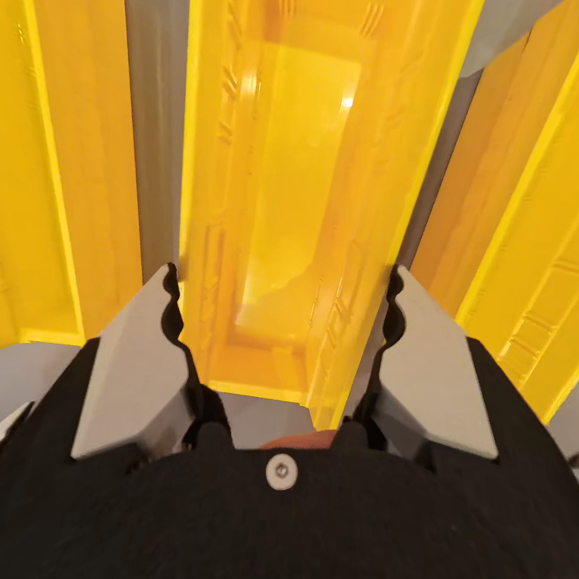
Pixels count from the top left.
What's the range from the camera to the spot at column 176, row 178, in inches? 9.3
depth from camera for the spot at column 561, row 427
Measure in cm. 34.9
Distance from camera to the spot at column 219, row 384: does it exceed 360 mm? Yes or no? no
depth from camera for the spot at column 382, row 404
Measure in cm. 6.9
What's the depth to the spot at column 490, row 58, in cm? 20.8
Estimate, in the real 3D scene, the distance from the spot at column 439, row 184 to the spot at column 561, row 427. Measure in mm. 362
